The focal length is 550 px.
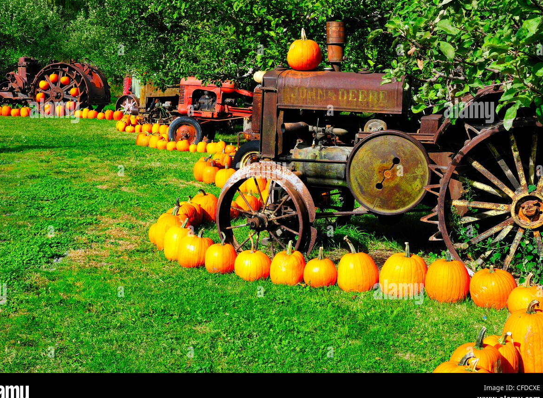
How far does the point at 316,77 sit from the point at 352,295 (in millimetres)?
2544

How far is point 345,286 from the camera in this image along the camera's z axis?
5870 mm

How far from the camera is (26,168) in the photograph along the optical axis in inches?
468

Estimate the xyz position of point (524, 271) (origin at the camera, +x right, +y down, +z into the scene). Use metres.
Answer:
(2.60, 0.75, 5.69)

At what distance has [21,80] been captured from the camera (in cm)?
2351

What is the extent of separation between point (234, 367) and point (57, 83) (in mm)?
22148

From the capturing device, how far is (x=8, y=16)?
1083 inches

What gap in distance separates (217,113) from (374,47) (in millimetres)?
7057

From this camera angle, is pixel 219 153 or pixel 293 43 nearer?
pixel 293 43

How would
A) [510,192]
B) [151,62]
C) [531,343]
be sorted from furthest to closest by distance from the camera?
[151,62] → [510,192] → [531,343]

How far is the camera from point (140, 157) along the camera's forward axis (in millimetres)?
13889

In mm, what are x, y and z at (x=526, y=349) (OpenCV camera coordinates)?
(1973, 1171, 4305)

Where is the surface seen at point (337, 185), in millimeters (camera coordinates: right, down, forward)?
(791, -160, 6628)

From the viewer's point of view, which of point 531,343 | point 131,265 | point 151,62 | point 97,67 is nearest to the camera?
point 531,343

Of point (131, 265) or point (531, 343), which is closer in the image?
point (531, 343)

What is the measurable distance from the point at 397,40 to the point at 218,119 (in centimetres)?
1078

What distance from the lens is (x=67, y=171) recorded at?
1186 centimetres

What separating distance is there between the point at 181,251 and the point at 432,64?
3.61 meters

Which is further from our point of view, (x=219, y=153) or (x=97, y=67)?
(x=97, y=67)

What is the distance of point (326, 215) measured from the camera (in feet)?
21.4

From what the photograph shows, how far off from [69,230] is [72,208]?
1.16 meters

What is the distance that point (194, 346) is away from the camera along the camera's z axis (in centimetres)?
468

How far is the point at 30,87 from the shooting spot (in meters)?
23.5
